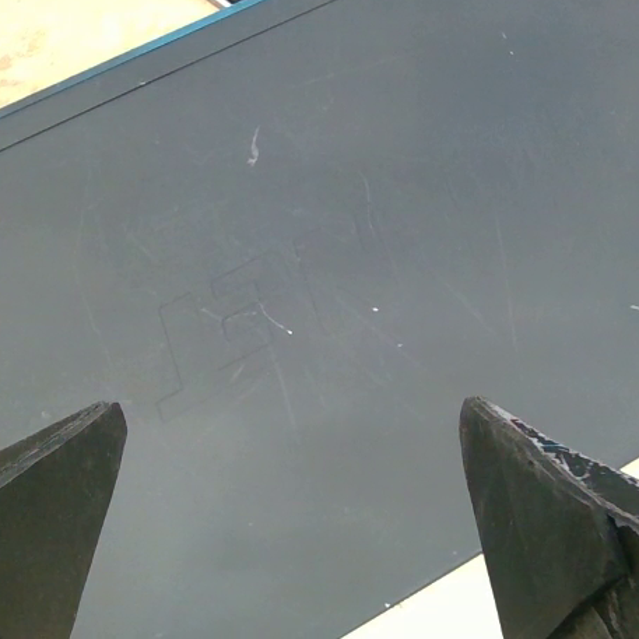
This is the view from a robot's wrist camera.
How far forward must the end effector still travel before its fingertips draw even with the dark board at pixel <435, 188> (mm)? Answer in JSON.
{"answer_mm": 161}
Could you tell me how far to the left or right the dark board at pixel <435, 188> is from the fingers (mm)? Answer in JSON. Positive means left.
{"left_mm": -63}
